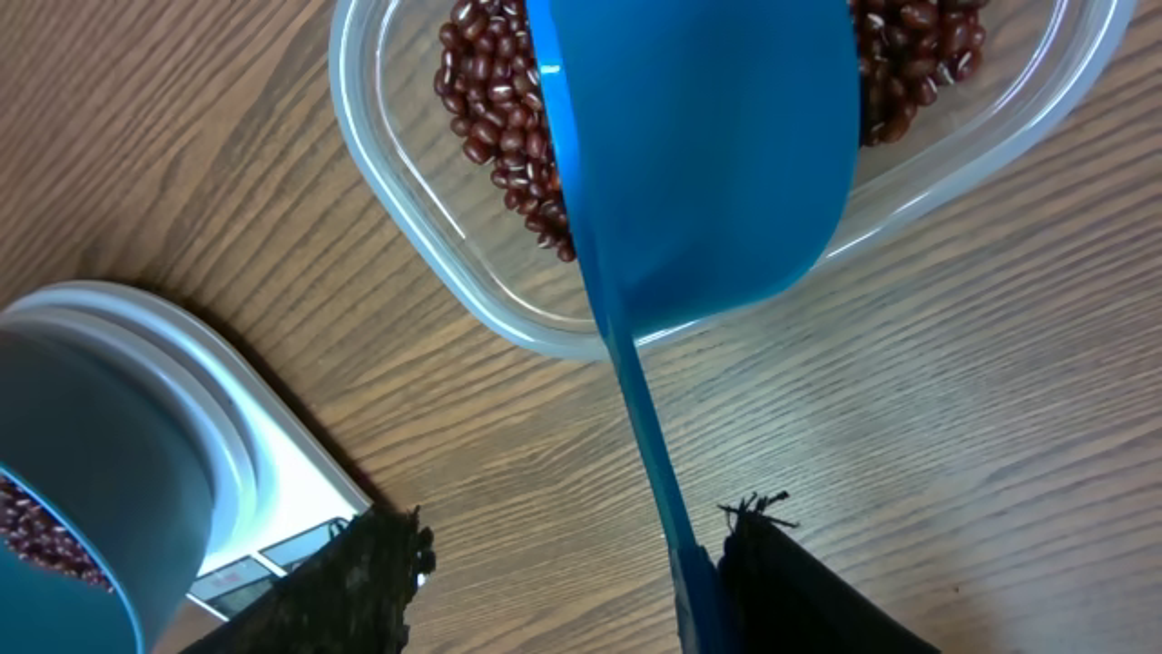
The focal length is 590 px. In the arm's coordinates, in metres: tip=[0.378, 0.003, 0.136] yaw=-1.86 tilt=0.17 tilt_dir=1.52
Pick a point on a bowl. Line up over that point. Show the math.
Bowl: at (1055, 37)
Where the gripper would land: (640, 248)
Gap right in the image ≈ 0.082 m
Gap up in the image ≈ 0.074 m
Image right, in the arm's axes = (cos(yaw), sin(yaw)) = (cos(-1.86), sin(-1.86)) = (-0.285, -0.958)
Image up, in the arm's axes = (-sin(yaw), cos(yaw)) = (0.958, -0.285)
Move = gap right · image right + gap up · image up = 0.082 · (-0.285, -0.958) + 0.074 · (0.958, -0.285) = (0.048, -0.100) m
New position = tip + move = (0.378, 0.003) + (0.048, -0.100) = (0.426, -0.097) m
Length of the move = √(0.048² + (-0.100)²) = 0.111 m
Lined up before the move (within 0.02 m)? 0.111 ≥ 0.02, so no
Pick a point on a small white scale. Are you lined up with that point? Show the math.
Small white scale: at (287, 498)
Where the gripper would land: (640, 248)
Gap right in the image ≈ -0.163 m
Gap up in the image ≈ -0.132 m
Image right, in the arm's axes = (cos(yaw), sin(yaw)) = (cos(-1.86), sin(-1.86)) = (-0.285, -0.958)
Image up, in the arm's axes = (-sin(yaw), cos(yaw)) = (0.958, -0.285)
Move = gap right · image right + gap up · image up = -0.163 · (-0.285, -0.958) + (-0.132) · (0.958, -0.285) = (-0.080, 0.194) m
New position = tip + move = (0.378, 0.003) + (-0.080, 0.194) = (0.298, 0.197) m
Length of the move = √((-0.080)² + 0.194²) = 0.210 m
Lined up (within 0.02 m)? 0.210 ≥ 0.02, so no
